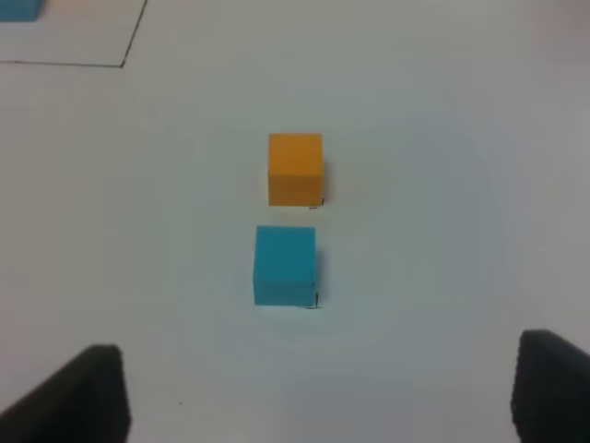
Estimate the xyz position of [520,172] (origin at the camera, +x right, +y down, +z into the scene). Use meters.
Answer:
(0.185, -0.042, 0.470)

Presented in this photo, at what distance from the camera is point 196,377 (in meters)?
0.36

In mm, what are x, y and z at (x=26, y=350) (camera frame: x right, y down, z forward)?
(-177, 83, 370)

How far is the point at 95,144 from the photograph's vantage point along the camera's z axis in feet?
1.53

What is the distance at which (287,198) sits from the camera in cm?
43.1

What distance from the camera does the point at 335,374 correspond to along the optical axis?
0.37m

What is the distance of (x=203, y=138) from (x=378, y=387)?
9.73 inches

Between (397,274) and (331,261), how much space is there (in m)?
0.05

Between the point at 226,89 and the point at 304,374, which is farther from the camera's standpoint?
the point at 226,89

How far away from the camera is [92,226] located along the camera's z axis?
42.3 centimetres

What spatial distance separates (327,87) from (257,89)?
0.211 ft

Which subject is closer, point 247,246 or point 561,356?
point 561,356

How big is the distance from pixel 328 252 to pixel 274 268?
0.07 metres

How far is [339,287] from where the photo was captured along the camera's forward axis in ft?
1.32

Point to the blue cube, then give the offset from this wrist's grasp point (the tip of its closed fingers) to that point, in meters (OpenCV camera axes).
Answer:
[285,267], offset (-0.010, -0.001, 0.246)

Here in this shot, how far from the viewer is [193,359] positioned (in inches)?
14.58

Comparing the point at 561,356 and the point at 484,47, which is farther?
the point at 484,47

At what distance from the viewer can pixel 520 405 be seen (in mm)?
117
